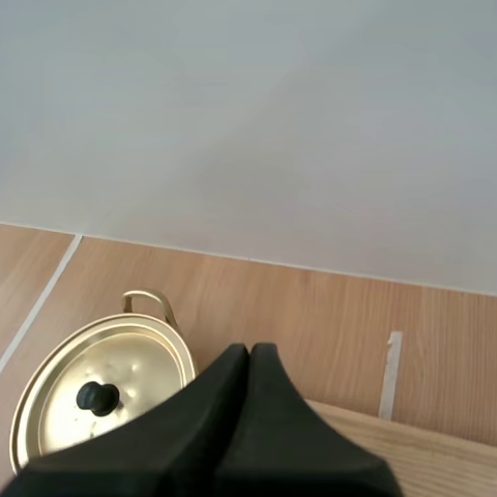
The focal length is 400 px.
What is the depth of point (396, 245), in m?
0.39
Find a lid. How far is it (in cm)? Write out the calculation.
Position in the image: (103, 374)
Opposite edges: (11, 431), (176, 327)
Span in the image = sqrt((176 - 11)**2 + (431 - 327)**2) = 195 px
Actual span ~ 17.0 cm
Depth = focal length * actual span / span in the image = 400 * 17.0 / 195 = 34.9 cm
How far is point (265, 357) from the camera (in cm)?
10.7
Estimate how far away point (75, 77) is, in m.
0.30
